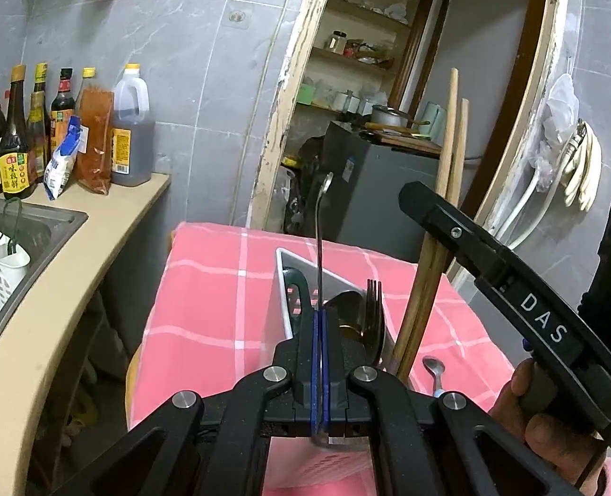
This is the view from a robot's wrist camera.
**Distance of the point at (181, 382) from the lens (millimeters)? Leave out the unit.**
226

**Please estimate how far the point at (205, 86) lies from the point at (505, 107). (Unit: millimeters) Leave out the unit.**
899

**Taking the point at (552, 296) as the closer one, how much farther is the point at (331, 96) (millimeters)? Leave out the unit.**
1643

**From this vantage point, how far off is the point at (205, 86) (millimeters)? Leave out the unit.**
514

**How far into the scene is the point at (448, 14), counting from the camera (millimeters)? Leave out the unit.**
1182

**How much distance separates the camera from the point at (505, 107) (millimeters)? Leave out the unit.**
704

